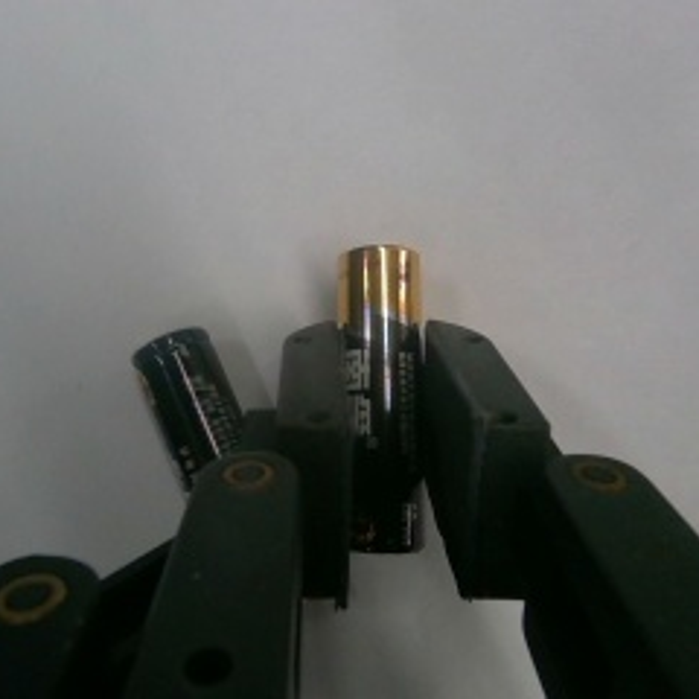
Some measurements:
[request] Pick the item nearer the photo's right edge: the gold cap near <380, 269> or the battery near <196, 412>?
[reply] the gold cap
[request] Suppose the gold cap near <380, 269> is rotated so it points at the battery near <196, 412>. Does it then point right or left in the camera's view?
[reply] left
